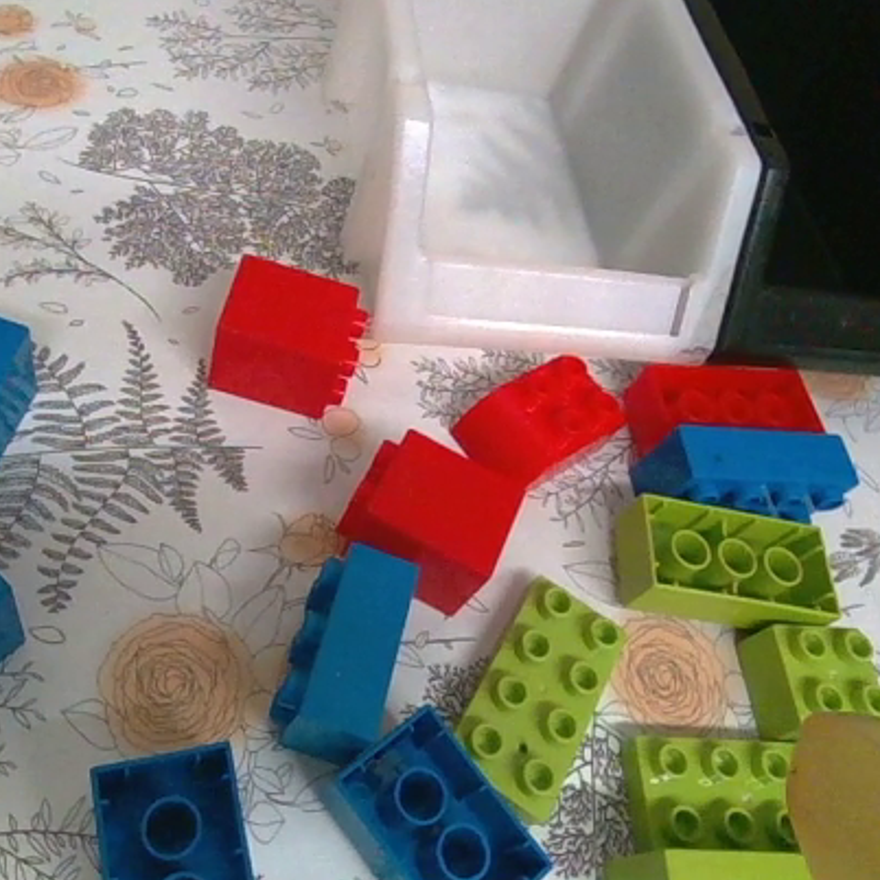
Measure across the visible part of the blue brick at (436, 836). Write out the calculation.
Actual span ≈ 3.4 cm
Edges: (382, 879), (496, 791)
Span in pixels = √((496 − 382)² + (879 − 791)²) = 144 px
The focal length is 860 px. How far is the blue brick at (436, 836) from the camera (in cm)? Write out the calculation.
Depth = focal length × actual span ÷ span in pixels = 860 × 3.4 ÷ 144 = 20.3 cm
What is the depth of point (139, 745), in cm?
21.5
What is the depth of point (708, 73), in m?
0.294
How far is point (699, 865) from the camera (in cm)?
20.3
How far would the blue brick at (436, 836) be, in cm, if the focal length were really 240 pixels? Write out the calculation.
Depth = focal length × actual span ÷ span in pixels = 240 × 3.4 ÷ 144 = 5.7 cm
